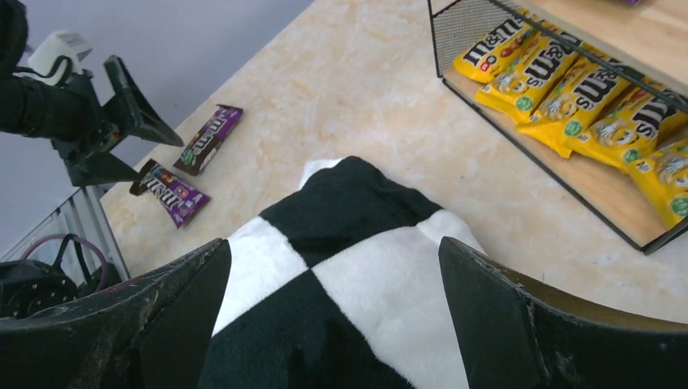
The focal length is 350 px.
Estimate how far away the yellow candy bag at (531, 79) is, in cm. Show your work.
Actual size ≈ 5.0 cm
Edge pixels: (511, 64), (547, 92)
Size in pixels = √((547 − 511)² + (92 − 64)²) = 46 px
Distance = focal length × actual size / size in pixels = 350 × 5.0 / 46 = 38.0 cm
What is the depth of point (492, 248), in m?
0.346
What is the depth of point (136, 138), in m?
0.648
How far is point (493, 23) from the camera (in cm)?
42.0
